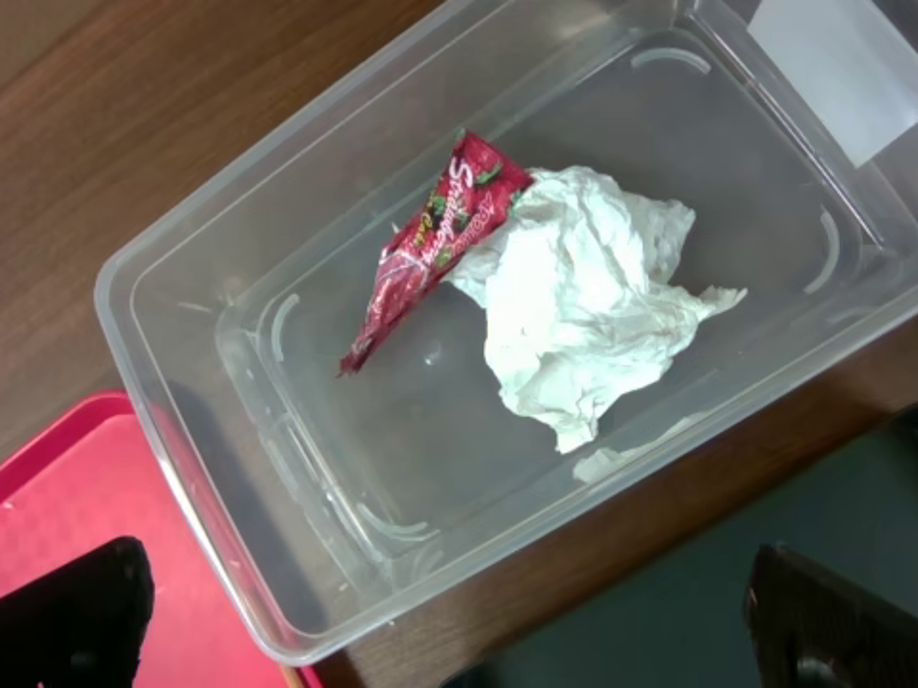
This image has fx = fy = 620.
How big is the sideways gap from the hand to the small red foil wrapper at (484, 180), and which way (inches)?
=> 0.6 in right
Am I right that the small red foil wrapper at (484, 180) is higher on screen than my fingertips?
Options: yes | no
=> yes
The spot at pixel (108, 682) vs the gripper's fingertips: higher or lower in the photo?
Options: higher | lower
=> lower
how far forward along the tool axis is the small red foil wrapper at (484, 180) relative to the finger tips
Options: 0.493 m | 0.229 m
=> 0.229 m
